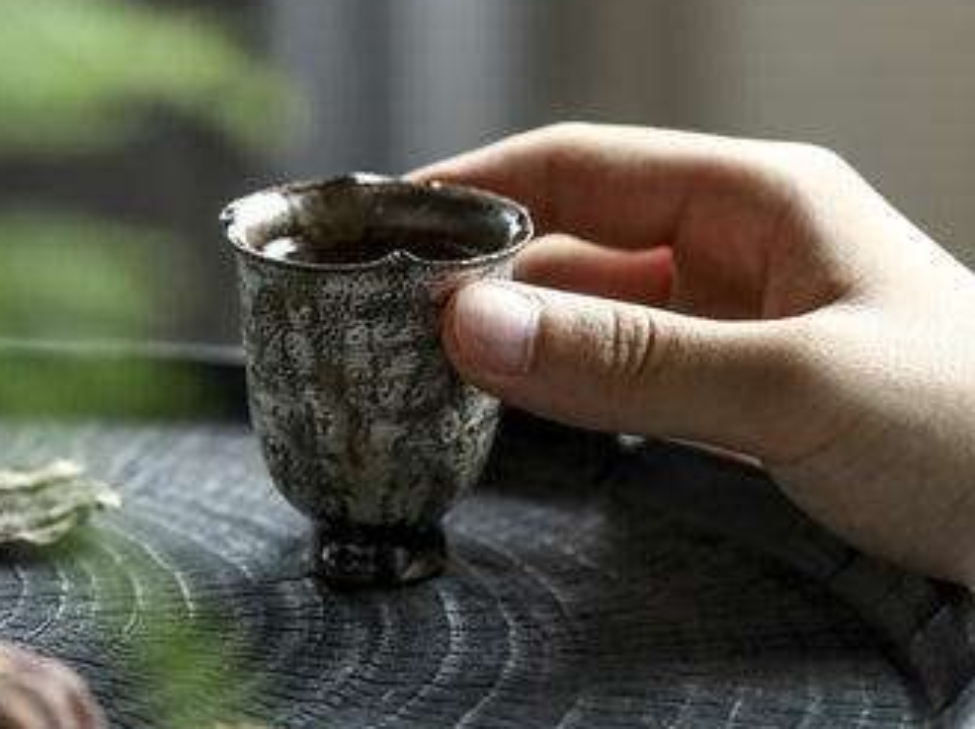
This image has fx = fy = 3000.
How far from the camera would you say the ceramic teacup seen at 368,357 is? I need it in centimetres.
54.0 centimetres
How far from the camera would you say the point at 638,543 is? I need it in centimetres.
58.1 centimetres
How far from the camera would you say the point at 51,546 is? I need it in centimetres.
57.0 centimetres
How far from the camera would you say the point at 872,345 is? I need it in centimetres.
54.8 centimetres
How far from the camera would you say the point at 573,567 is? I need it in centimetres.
56.8 centimetres
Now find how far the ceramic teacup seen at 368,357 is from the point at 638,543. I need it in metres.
0.078 metres
